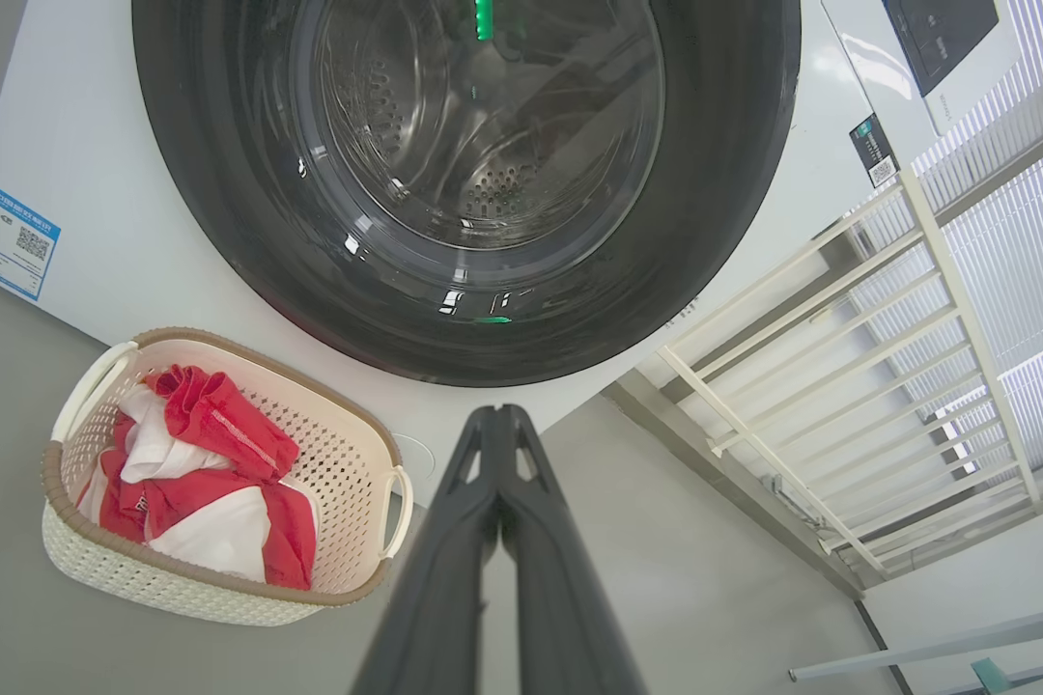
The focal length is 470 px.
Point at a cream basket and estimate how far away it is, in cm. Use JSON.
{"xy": [347, 471], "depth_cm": 58.8}
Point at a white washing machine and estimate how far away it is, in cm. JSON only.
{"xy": [424, 191], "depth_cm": 45.5}
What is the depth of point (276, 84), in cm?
36.3
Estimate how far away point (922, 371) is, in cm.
178.5
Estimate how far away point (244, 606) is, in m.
0.403
